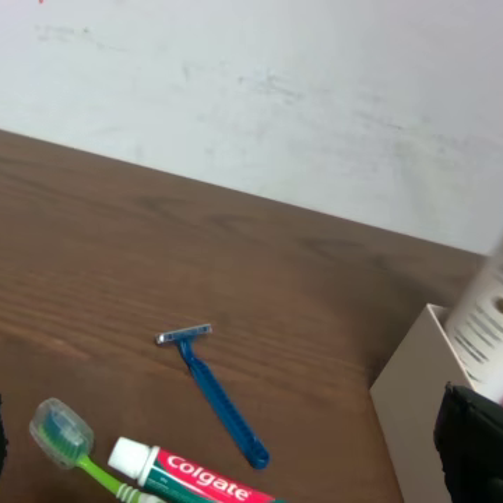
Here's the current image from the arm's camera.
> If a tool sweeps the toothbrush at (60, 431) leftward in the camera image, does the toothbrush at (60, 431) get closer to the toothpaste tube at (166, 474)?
no
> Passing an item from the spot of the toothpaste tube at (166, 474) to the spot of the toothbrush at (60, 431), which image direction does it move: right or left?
left
